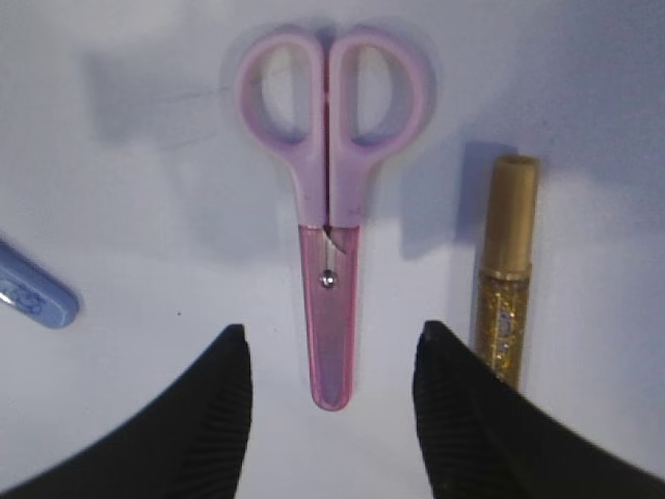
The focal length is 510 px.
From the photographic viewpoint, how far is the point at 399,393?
0.176 meters

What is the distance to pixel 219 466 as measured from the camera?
0.092m

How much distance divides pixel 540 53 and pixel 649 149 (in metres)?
0.039

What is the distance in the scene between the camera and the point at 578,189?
141 mm

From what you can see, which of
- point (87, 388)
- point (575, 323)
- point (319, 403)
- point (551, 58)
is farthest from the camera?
point (87, 388)

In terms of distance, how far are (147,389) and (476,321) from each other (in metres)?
0.124

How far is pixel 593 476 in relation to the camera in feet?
0.207

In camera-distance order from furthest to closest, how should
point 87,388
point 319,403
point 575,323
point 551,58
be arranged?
1. point 87,388
2. point 319,403
3. point 575,323
4. point 551,58

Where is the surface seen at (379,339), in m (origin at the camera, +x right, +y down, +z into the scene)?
(0.015, 0.036, 0.169)

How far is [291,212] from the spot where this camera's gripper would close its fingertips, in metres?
0.048

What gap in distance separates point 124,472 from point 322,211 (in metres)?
0.095

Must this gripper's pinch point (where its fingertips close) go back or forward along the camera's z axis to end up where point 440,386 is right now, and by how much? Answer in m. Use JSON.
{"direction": "back", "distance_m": 0.024}

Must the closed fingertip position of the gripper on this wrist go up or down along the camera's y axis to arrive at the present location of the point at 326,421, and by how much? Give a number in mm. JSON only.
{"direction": "down", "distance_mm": 44}

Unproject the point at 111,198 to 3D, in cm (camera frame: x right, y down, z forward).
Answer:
(-7.1, -1.0, 16.4)

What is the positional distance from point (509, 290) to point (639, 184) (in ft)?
0.146

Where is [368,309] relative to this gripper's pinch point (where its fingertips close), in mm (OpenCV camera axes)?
(12, 0, 45)

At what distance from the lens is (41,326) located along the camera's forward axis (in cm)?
18.9

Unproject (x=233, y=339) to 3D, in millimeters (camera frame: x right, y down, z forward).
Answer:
(-21, 23, 107)

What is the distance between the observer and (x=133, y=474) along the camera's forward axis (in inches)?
2.55

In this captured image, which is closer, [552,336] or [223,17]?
[223,17]

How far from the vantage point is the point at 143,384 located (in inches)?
7.56

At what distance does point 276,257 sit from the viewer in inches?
6.43

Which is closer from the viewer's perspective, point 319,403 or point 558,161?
point 558,161

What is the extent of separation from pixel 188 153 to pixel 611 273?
0.130 meters

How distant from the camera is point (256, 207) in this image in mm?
158

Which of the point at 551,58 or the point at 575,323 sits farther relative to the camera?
the point at 575,323
